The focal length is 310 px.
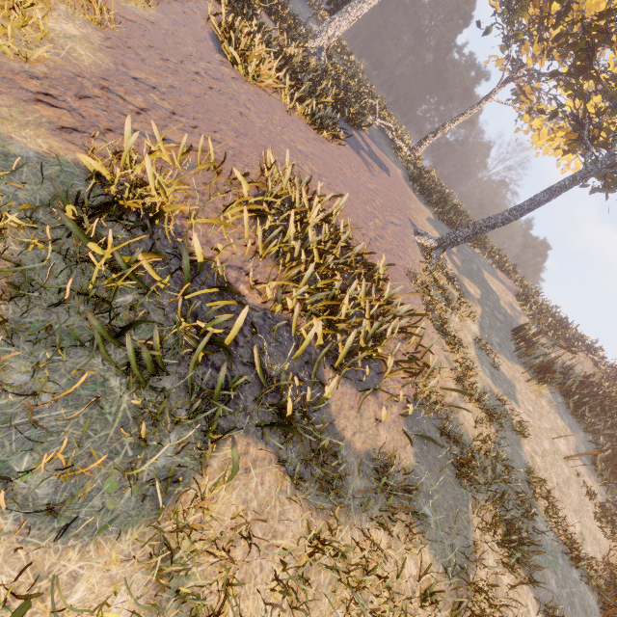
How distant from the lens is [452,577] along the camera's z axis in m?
4.81

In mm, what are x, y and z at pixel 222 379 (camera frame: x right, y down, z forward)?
(-960, 788, 3432)

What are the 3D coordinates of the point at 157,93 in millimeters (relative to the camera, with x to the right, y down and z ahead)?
(-3336, -4764, 6820)

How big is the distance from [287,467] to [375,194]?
43.4 feet

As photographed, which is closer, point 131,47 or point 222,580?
point 222,580

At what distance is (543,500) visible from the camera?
7.95 meters

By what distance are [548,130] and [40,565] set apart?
34.0 metres

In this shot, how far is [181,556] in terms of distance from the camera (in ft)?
9.12

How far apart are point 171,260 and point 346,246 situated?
496 centimetres

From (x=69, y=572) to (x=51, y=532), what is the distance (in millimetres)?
317

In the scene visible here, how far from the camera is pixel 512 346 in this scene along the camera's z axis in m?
14.6

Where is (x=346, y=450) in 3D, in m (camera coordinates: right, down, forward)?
(0.59, 2.21, 4.80)

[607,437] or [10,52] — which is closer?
[10,52]

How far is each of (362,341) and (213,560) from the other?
432cm

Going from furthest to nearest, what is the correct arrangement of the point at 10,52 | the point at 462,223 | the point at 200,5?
the point at 462,223
the point at 200,5
the point at 10,52

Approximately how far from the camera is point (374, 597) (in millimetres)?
3816

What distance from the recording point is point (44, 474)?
247 centimetres

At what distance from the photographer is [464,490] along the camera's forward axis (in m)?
6.27

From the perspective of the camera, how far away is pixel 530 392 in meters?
12.5

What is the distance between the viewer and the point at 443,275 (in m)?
14.3

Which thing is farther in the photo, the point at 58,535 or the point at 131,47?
the point at 131,47

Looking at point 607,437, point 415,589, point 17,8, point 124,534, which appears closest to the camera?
point 124,534

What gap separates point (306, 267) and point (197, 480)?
4.66m
